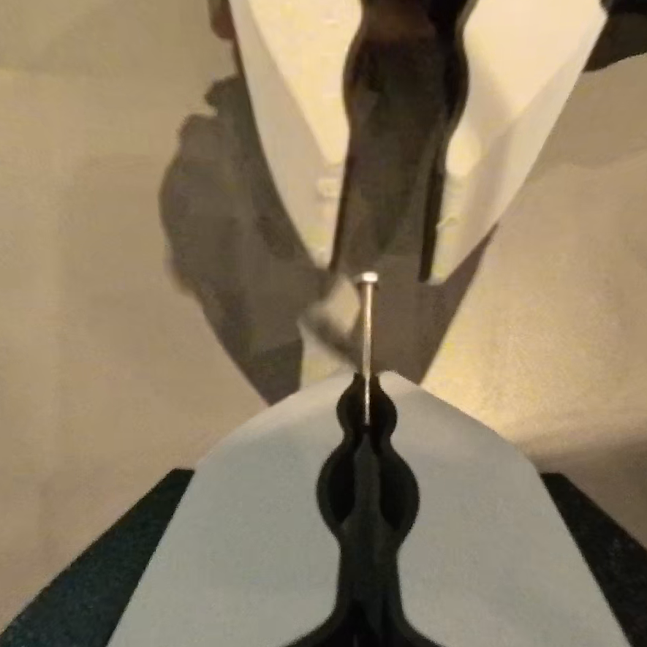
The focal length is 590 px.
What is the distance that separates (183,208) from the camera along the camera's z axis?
0.609ft

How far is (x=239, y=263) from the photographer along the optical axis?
177mm

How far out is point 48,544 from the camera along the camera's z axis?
5.41 inches

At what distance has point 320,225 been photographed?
119 mm

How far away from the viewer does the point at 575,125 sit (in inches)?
8.09

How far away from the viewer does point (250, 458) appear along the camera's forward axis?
0.098 m

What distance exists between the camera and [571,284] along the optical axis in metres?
0.175

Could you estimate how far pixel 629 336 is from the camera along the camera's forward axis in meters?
0.167
